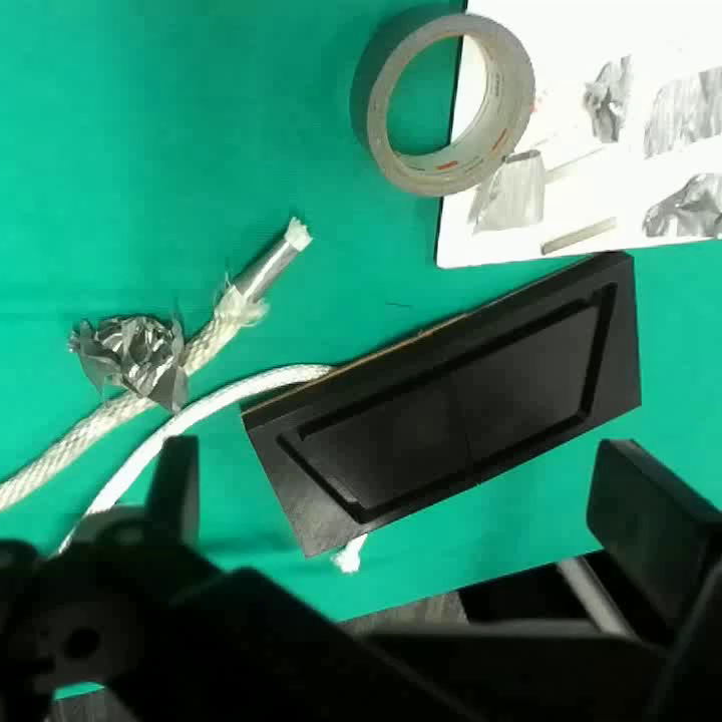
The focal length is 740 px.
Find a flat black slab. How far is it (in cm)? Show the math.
Location: (447, 411)
Edges: (272, 488), (636, 325)
Size in the image = √((636 − 272)² + (488 − 325)²) = 399 px
True size ≈ 30.9 cm
Depth = focal length × true size / size in the image = 740 × 30.9 / 399 = 57.3 cm
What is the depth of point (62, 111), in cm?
42.6
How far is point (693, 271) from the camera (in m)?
0.575
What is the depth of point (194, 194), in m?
0.465
